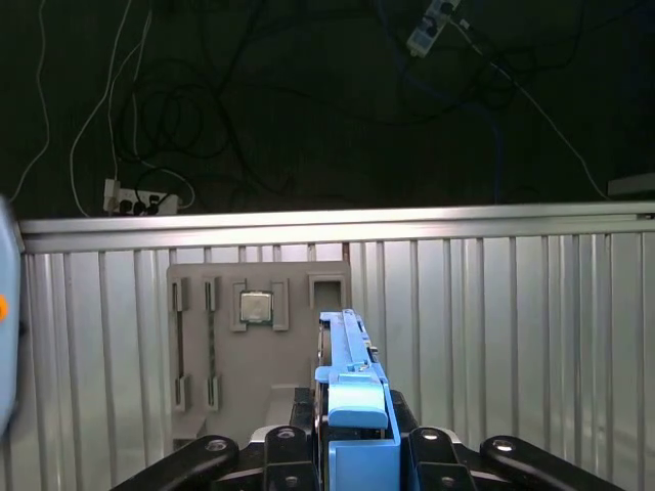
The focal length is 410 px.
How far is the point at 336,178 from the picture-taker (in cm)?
130.9

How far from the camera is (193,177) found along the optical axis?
1291 millimetres

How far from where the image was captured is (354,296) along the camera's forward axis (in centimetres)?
47.6

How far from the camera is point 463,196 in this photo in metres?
1.335

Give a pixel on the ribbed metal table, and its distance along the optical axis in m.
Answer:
[513, 339], 0.487 m

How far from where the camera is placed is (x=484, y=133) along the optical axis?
1330 mm

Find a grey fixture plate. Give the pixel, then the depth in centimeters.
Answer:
[206, 359], 45.9 centimeters

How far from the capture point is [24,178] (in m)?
1.276

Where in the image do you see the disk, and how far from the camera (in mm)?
[347, 359], 162 mm

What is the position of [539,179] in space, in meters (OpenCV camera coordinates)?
(0.711, -0.239, 1.347)

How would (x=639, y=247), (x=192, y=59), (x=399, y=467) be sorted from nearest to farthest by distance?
(x=399, y=467) → (x=639, y=247) → (x=192, y=59)

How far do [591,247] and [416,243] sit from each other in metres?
0.217

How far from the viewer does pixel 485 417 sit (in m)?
0.488

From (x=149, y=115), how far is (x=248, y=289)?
107.1 centimetres

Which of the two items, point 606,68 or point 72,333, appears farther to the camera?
point 606,68

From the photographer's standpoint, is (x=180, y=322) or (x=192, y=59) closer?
(x=180, y=322)

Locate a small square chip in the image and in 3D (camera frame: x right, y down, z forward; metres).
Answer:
(256, 307), at (-0.079, 0.063, 0.450)

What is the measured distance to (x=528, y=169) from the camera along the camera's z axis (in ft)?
4.408

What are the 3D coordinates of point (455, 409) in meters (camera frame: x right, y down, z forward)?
(0.155, 0.192, 0.486)

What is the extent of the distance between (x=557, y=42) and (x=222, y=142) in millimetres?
1151

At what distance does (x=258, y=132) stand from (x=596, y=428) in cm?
114.2
